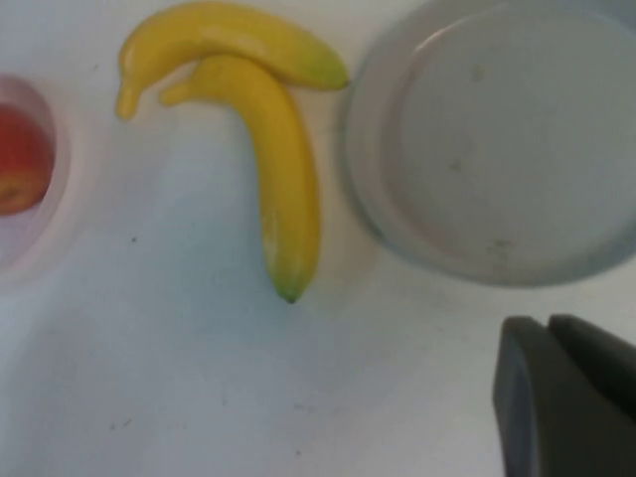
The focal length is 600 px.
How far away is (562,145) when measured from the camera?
0.330 meters

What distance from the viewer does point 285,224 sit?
13.66 inches

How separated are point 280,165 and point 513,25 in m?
0.161

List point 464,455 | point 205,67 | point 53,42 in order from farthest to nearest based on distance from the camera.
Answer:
point 53,42 → point 205,67 → point 464,455

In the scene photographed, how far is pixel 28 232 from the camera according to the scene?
1.501 feet

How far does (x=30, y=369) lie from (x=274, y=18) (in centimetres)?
29.4

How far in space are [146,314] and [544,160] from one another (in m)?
0.264

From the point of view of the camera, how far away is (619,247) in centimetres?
30.2

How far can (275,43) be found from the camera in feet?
1.290

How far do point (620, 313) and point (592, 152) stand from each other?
87mm

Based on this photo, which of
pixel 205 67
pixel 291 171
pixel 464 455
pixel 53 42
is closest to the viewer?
pixel 464 455

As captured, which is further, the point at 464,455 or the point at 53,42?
the point at 53,42

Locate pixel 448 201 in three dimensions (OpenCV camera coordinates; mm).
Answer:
(76, -29, 345)

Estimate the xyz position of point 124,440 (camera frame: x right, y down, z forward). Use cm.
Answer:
(-12.0, 11.9, 38.0)

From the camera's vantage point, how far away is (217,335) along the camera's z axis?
37.7cm

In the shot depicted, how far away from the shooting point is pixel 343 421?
0.332 meters

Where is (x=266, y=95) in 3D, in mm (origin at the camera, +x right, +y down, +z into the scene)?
(-31, -99, 383)

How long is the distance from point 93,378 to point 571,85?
0.345m

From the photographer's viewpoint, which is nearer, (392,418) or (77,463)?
(392,418)

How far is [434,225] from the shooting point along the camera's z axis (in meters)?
0.343

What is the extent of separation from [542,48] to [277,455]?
0.278 meters

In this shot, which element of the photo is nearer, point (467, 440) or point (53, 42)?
point (467, 440)

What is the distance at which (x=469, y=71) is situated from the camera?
0.364m
